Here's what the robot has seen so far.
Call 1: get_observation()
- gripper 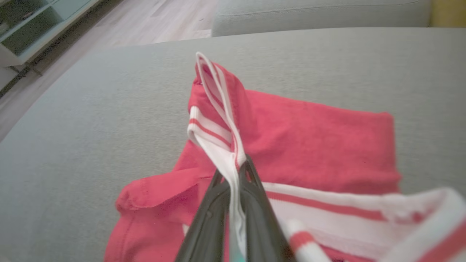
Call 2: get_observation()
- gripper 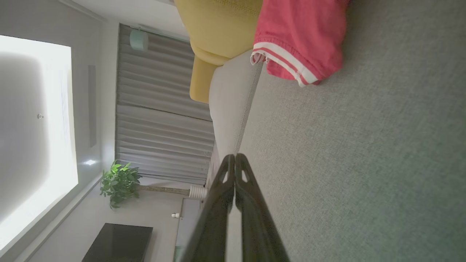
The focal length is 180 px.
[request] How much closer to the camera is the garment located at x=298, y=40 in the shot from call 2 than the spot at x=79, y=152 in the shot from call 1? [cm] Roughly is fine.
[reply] 11 centimeters
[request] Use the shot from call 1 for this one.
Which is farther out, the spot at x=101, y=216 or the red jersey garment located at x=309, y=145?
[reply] The spot at x=101, y=216
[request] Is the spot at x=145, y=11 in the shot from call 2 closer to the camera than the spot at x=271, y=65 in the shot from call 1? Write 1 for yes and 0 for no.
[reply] 0
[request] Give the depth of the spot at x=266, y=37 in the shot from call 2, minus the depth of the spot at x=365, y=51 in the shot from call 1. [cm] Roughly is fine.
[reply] -4 centimeters
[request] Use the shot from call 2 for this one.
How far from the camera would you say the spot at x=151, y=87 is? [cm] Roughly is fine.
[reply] 362 centimeters
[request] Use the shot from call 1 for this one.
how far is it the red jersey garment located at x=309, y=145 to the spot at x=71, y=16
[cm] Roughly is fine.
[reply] 256 centimeters
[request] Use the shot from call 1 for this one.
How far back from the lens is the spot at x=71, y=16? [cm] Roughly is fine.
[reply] 166 centimeters
